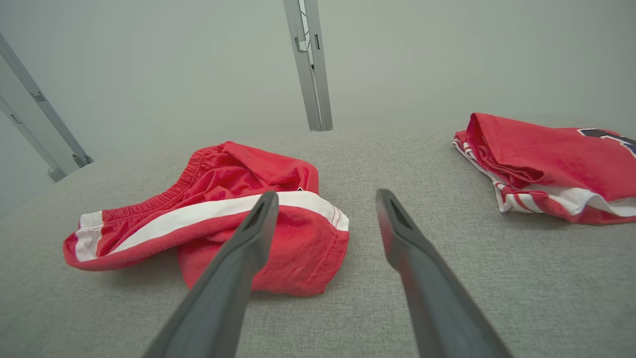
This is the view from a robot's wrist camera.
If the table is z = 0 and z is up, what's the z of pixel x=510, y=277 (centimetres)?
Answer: 0.0cm.
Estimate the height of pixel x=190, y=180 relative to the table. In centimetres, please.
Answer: 3.2cm.
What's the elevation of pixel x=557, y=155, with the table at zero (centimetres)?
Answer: 2.7cm.
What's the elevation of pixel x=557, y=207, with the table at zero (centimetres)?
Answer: 2.7cm.
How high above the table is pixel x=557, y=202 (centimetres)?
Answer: 2.9cm.
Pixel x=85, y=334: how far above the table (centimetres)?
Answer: 0.0cm.
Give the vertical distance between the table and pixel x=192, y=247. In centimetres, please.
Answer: 4.3cm.
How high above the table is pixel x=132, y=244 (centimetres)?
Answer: 5.4cm.
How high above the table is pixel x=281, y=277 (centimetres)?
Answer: 3.2cm.
